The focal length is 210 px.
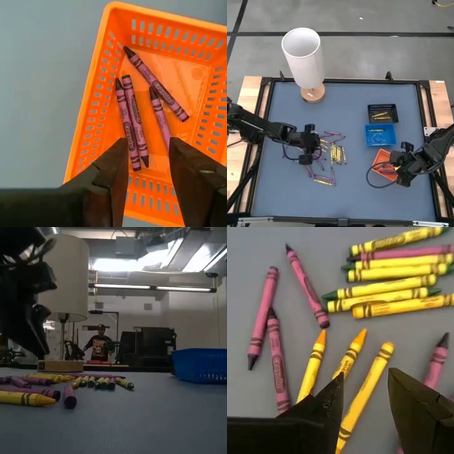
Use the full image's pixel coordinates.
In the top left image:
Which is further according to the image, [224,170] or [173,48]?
[173,48]

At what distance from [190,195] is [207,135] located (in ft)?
0.37

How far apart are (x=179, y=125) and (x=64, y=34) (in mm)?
148

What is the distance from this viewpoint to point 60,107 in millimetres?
218

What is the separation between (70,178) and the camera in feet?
0.52

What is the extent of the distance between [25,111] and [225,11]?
0.734 ft

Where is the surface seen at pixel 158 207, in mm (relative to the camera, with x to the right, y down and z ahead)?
(38, 78, 169)

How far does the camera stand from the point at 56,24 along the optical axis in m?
0.21

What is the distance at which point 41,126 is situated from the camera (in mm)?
222

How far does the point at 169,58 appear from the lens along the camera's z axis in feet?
0.65

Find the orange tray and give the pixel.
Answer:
[95, 94]

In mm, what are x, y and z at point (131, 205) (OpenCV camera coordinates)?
(15, 75, 166)

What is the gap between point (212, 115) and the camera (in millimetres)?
172

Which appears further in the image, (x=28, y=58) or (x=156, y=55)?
(x=28, y=58)

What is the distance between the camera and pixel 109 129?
0.685ft

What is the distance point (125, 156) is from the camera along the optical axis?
81 millimetres

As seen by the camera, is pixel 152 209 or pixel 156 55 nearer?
pixel 152 209

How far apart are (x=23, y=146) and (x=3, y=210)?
8.03 inches
